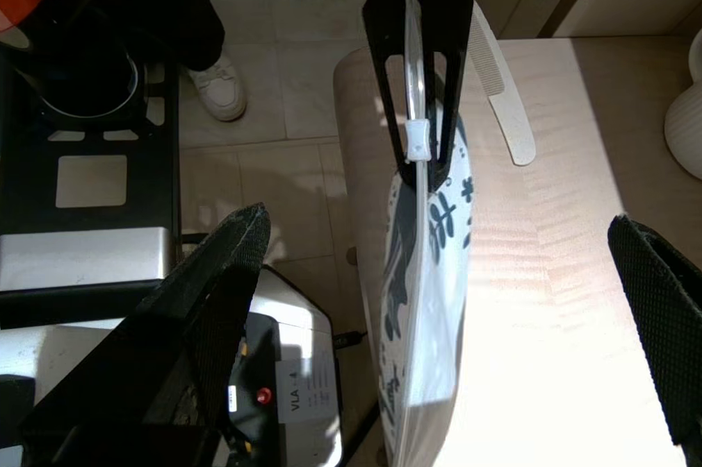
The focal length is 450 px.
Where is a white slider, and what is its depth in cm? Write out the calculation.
Pixel: (417, 139)
Edges: (416, 118), (419, 161)
Apparent size = √((419 − 416)² + (161 − 118)²) = 43 px
Actual size ≈ 1.3 cm
Depth = focal length × actual size / apparent size = 450 × 1.3 / 43 = 13.6 cm
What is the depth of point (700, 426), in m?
0.079
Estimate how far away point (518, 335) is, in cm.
32.3
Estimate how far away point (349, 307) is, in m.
1.063
